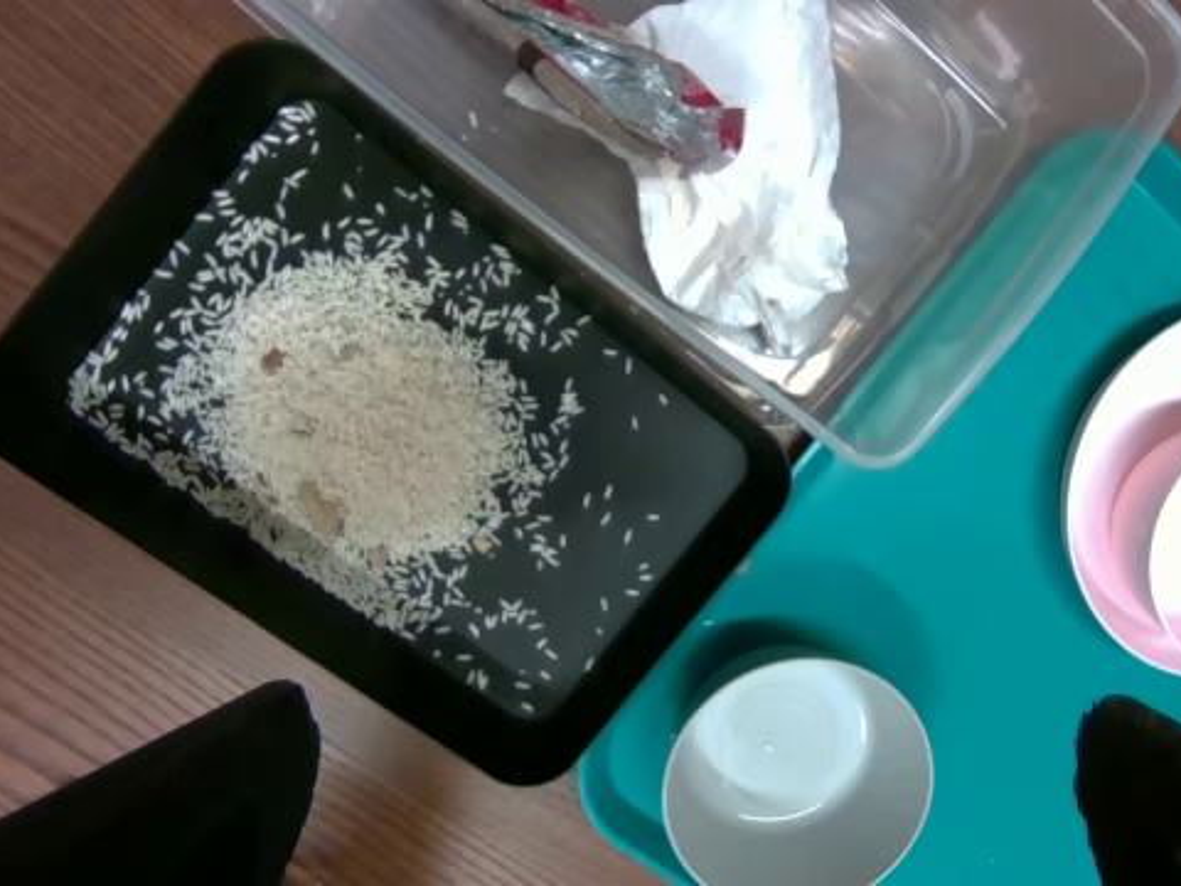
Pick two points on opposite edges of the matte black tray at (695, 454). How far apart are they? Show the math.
Actual size: about 29.5 cm
Edges: (102, 211), (660, 652)
Size in pixels = sqrt((660 - 102)^2 + (652 - 211)^2) = 711 px
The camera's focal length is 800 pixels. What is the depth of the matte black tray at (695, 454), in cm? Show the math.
Distance = focal length * actual size / size in pixels = 800 * 29.5 / 711 = 33.2 cm
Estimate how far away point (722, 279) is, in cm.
32.7
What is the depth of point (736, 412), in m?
0.361
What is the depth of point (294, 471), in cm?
34.0
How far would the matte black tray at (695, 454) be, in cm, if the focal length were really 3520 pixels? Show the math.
Distance = focal length * actual size / size in pixels = 3520 * 29.5 / 711 = 146.0 cm
